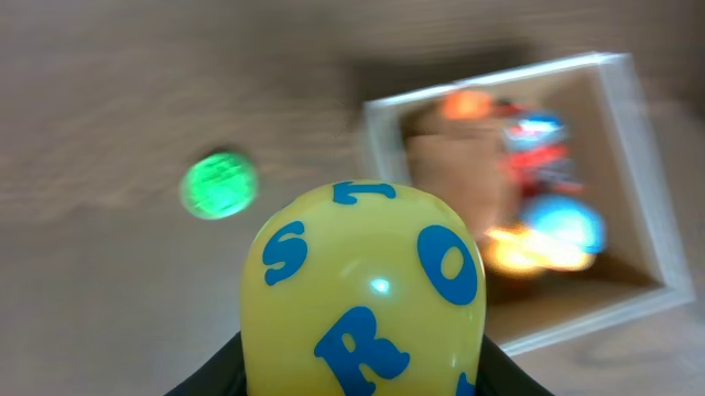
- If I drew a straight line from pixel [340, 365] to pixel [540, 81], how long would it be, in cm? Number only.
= 29.8
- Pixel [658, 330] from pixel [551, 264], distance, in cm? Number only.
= 20.9
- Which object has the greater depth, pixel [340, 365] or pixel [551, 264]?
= pixel [551, 264]
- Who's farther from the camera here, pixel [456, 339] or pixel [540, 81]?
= pixel [540, 81]
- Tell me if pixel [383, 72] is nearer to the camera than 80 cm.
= Yes
